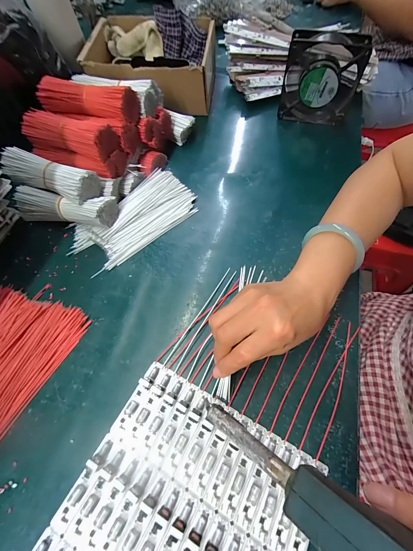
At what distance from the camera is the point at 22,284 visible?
33.7 cm

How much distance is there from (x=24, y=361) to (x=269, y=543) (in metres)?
0.289

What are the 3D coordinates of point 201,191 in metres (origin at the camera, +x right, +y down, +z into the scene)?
(-0.008, -0.133, 0.391)

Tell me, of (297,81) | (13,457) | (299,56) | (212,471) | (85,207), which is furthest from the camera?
(297,81)

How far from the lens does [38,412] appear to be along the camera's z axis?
0.869 ft

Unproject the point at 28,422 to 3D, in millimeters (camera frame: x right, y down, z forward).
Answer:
(-175, 145, 261)

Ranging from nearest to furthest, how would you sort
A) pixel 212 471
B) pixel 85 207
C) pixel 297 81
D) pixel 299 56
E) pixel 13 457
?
1. pixel 212 471
2. pixel 13 457
3. pixel 85 207
4. pixel 299 56
5. pixel 297 81

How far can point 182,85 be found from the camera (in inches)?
17.32

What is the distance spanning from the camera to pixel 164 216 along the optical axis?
0.370 metres

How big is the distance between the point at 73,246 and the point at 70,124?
0.534ft

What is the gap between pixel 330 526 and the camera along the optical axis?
0.124m

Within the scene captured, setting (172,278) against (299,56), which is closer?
(172,278)

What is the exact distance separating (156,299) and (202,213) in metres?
0.148

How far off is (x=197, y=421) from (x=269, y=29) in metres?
0.677

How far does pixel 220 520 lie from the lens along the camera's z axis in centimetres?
21.3

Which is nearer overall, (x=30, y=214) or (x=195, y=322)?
(x=195, y=322)

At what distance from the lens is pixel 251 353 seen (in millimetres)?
216

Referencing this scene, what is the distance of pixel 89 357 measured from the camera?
28.9 cm

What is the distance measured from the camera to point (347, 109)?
41.3 centimetres

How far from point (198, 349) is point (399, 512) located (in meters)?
0.194

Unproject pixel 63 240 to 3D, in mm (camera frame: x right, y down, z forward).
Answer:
(-202, -51, 368)

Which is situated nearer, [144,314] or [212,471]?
[212,471]

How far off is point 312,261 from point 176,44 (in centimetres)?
52.8
